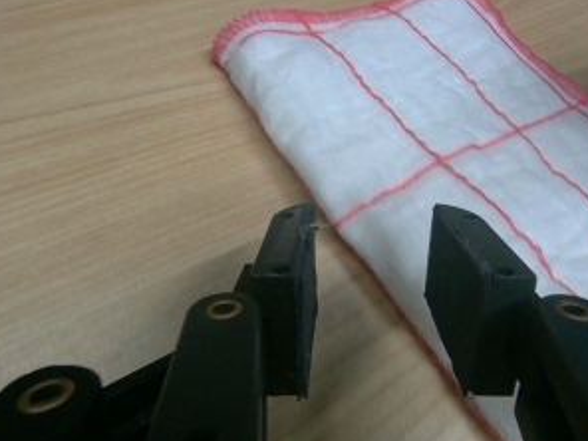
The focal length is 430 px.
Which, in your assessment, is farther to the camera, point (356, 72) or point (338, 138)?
point (356, 72)

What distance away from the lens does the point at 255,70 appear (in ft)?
0.50

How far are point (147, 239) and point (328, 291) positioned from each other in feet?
0.17

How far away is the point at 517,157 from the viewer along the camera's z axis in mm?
147

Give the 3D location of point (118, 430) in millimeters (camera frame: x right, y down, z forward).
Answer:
(-26, 31, 65)

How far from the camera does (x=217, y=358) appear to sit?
6.2 centimetres

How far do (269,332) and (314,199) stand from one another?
63mm

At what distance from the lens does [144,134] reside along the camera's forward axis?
0.481ft

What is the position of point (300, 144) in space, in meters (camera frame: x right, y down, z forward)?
(0.002, -0.024, 0.136)

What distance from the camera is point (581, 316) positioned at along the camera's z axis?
2.47 inches

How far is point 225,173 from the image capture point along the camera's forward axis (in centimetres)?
14.2

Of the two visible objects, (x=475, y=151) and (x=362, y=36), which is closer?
(x=475, y=151)

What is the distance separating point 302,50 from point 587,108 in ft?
0.40

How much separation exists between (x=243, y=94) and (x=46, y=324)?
0.310 feet

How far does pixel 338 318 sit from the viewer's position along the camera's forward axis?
11.9 cm

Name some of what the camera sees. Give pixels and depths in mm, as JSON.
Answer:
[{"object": "towel", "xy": [467, 116], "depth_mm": 155}]

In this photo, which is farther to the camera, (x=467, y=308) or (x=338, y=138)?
(x=338, y=138)

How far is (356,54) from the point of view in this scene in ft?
0.54
